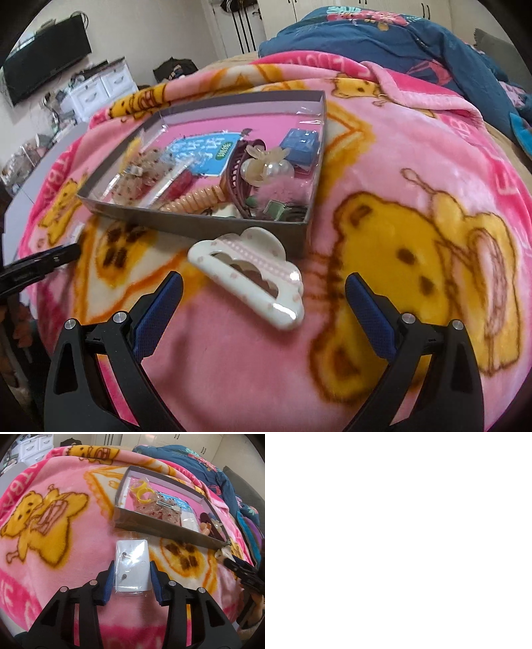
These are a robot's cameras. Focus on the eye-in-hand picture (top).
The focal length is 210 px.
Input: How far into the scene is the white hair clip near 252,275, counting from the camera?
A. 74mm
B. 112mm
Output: B. 112mm
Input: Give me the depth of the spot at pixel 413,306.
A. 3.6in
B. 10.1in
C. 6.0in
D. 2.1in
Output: A. 3.6in
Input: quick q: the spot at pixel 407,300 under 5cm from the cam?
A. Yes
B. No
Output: B. No
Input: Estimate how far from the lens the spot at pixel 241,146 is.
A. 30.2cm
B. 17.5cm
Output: B. 17.5cm
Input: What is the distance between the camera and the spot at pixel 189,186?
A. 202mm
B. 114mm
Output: A. 202mm
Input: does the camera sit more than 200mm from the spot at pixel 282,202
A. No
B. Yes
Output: A. No
